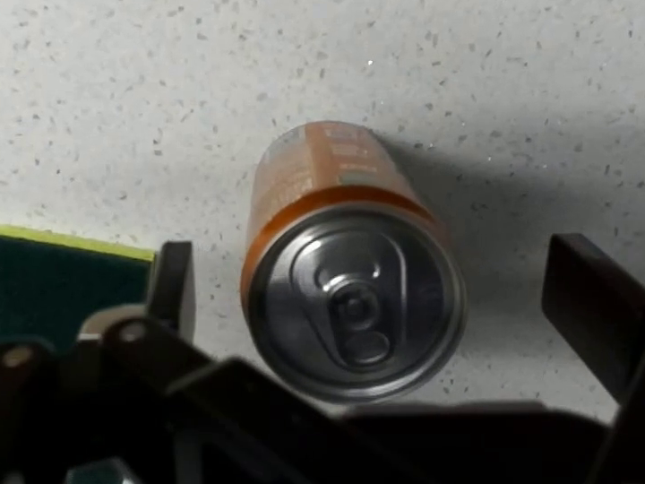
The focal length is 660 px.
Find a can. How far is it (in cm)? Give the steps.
Position in the image: (354, 306)
Edge pixels: (241, 297), (442, 227)
Span in the image = √((442 - 241)² + (297 - 227)²) = 213 px
Physical span ≈ 5.3 cm
Distance from the camera = focal length × physical span / span in the image = 660 × 5.3 / 213 = 16.4 cm
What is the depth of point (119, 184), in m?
0.259
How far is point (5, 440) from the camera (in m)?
0.090
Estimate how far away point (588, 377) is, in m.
0.274
